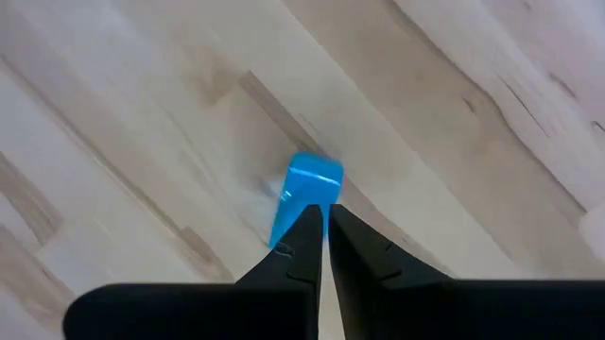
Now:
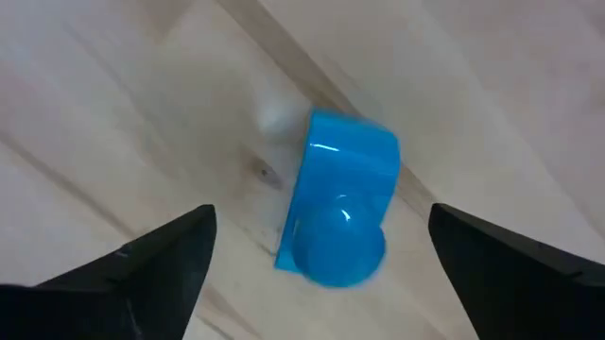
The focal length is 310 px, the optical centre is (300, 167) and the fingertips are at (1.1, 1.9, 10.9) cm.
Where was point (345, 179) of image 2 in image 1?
[310, 190]
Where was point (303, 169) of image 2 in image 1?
[286, 186]
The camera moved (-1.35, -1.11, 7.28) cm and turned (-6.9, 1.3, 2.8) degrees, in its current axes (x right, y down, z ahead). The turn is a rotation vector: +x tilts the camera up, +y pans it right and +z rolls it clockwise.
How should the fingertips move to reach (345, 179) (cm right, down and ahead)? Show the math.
In image 1: (310, 190)
Lens distortion: small
Corrected for the turn = (310, 190) rotated by (6.9, -1.3, -2.8) degrees = (303, 152)
Shift in x = 303 - 345 = -42 px
Pixels from centre = 303 - 300 = 3 px
Depth = (focal length * move right - pixels from centre * move ahead) / shift = (310 * (-1.35) - 3 * 7.28) / (-42) = (-418.5 - 21.84) / (-42) = -440.34 / (-42) = 10.5 cm
Right of the camera = (x - centre x) * depth / focal length = (345 - 300) * 10.5 / 310 = 1.5 cm
Down from the camera = (y - centre y) * depth / focal length = (179 - 167) * 10.5 / 310 = 0.4 cm
From the fingertips = (right, down, depth) - fingertips = (1.5, 0.4, 10.5) - (1.1, 1.9, 10.9) = (0.4, -1.5, -0.4) cm
Between the fingers? maybe
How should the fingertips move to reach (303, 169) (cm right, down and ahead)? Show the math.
In image 1: (286, 186)
Lens distortion: small
Corrected for the turn = (286, 186) rotated by (6.9, -1.3, -2.8) degrees = (279, 149)
Shift in x = 279 - 303 = -24 px
Pixels from centre = 279 - 300 = -21 px
Depth = (focal length * move right - pixels from centre * move ahead) / shift = (310 * (-1.35) - (-21) * 7.28) / (-24) = (-418.5 - (-152.88)) / (-24) = -265.62 / (-24) = 11.1 cm
Right of the camera = (x - centre x) * depth / focal length = (303 - 300) * 11.1 / 310 = 0.1 cm
Down from the camera = (y - centre y) * depth / focal length = (169 - 167) * 11.1 / 310 = 0.1 cm
From the fingertips = (right, down, depth) - fingertips = (0.1, 0.1, 11.1) - (1.1, 1.9, 10.9) = (-1.0, -1.8, 0.2) cm
Between the fingers? maybe
